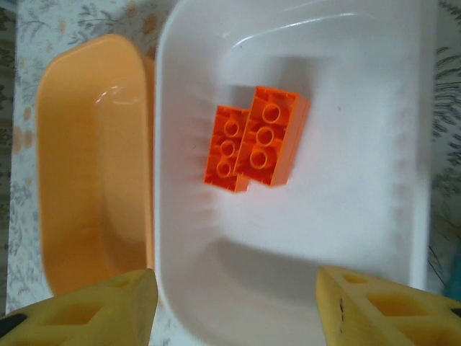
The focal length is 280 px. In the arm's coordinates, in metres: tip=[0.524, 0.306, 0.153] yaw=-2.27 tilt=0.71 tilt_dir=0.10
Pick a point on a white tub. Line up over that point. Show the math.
White tub: at (361, 187)
Where the gripper would land: (327, 225)
Gap right in the picture ≈ 0.024 m
Gap up in the picture ≈ 0.027 m
Picture right, in the arm's axes = (cos(yaw), sin(yaw)) = (cos(-2.27), sin(-2.27)) = (-0.644, -0.765)
Picture up, in the arm's axes = (-sin(yaw), cos(yaw)) = (0.765, -0.644)
Move = gap right × picture right + gap up × picture up = 0.024 × (-0.644, -0.765) + 0.027 × (0.765, -0.644) = (0.005, -0.036) m
Goal = tip + move = (0.524, 0.306) + (0.005, -0.036) = (0.529, 0.270) m
Length of the move = √(0.005² + (-0.036)²) = 0.036 m
Lined up before the move (within 0.02 m)? 0.036 ≥ 0.02, so no
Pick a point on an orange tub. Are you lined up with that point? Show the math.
Orange tub: at (94, 159)
Where the gripper would land: (327, 225)
Gap right in the picture ≈ -0.265 m
Gap up in the picture ≈ 0.063 m
Picture right, in the arm's axes = (cos(yaw), sin(yaw)) = (cos(-2.27), sin(-2.27)) = (-0.644, -0.765)
Picture up, in the arm's axes = (-sin(yaw), cos(yaw)) = (0.765, -0.644)
Move = gap right × picture right + gap up × picture up = -0.265 × (-0.644, -0.765) + 0.063 × (0.765, -0.644) = (0.219, 0.162) m
Goal = tip + move = (0.524, 0.306) + (0.219, 0.162) = (0.743, 0.468) m
Length of the move = √(0.219² + 0.162²) = 0.272 m
Lined up (within 0.02 m)? 0.272 ≥ 0.02, so no
